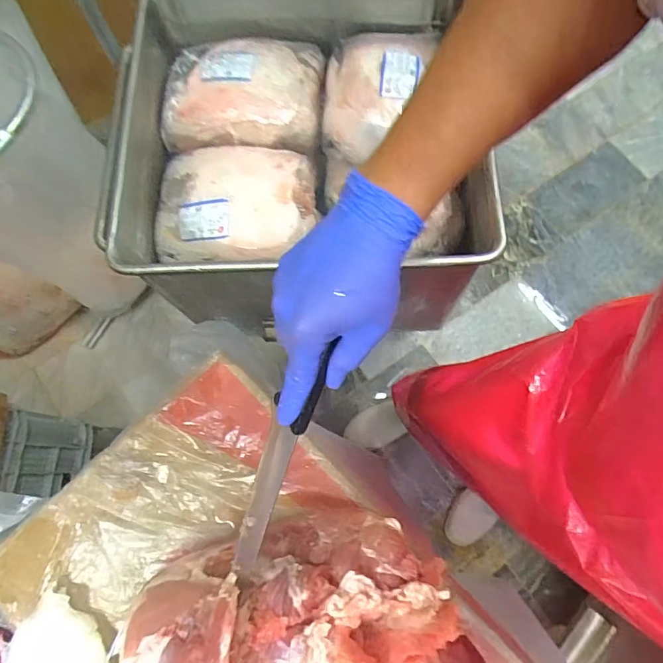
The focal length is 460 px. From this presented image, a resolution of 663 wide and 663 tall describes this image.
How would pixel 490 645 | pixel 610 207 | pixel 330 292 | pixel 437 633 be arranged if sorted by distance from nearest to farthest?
1. pixel 330 292
2. pixel 437 633
3. pixel 490 645
4. pixel 610 207

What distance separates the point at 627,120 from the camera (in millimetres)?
1510

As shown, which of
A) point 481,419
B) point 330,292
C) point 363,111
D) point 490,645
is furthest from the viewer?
point 363,111

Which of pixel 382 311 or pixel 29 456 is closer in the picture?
pixel 382 311

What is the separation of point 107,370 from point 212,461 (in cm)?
96.9

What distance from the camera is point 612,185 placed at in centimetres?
147.7

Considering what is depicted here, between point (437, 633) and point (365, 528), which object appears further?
point (365, 528)

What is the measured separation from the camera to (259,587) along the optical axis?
16.50 inches

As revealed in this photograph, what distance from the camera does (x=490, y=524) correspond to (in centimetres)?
124.5

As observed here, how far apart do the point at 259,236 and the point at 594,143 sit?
1.261m

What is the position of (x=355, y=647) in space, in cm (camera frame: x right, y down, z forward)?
(1.9, 25.3, 37.0)

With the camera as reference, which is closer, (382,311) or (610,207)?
(382,311)

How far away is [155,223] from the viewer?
2.926 feet

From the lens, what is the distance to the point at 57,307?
3.898 ft

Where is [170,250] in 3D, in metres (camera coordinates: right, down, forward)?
(-0.305, -0.154, 0.874)

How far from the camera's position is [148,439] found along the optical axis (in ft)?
1.885

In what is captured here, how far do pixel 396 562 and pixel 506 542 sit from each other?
3.232 ft

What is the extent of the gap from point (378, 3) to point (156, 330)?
101.8cm

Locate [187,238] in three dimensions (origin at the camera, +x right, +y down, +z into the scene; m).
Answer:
(-0.265, -0.172, 0.853)

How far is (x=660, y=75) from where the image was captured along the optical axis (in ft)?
4.637

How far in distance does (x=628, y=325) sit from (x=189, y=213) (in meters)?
0.715

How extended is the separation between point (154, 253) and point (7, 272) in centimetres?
39.9

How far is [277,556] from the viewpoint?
452mm
